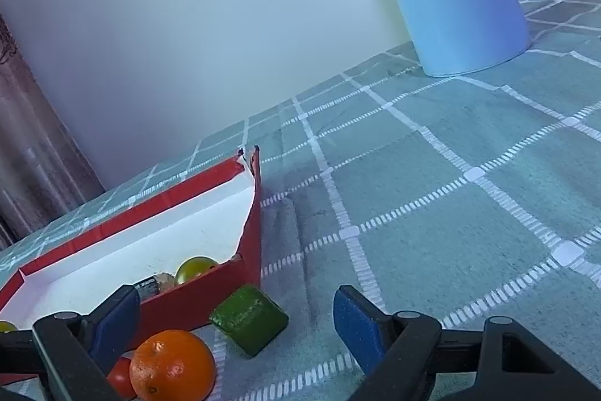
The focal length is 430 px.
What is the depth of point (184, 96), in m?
1.28
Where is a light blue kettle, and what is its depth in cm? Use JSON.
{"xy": [458, 0], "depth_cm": 37.4}
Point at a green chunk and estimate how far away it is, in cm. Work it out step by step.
Pixel: (246, 316)
Edge pixels: (227, 298), (272, 339)
Size in pixels = √((272 − 227)² + (339 − 298)²) = 61 px
Physical size ≈ 3.1 cm
Distance from the camera = focal length × physical size ÷ size in pixels = 430 × 3.1 ÷ 61 = 21.9 cm
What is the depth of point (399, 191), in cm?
27.3
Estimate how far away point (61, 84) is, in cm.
137.9
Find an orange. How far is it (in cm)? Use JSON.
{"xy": [174, 370], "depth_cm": 18.5}
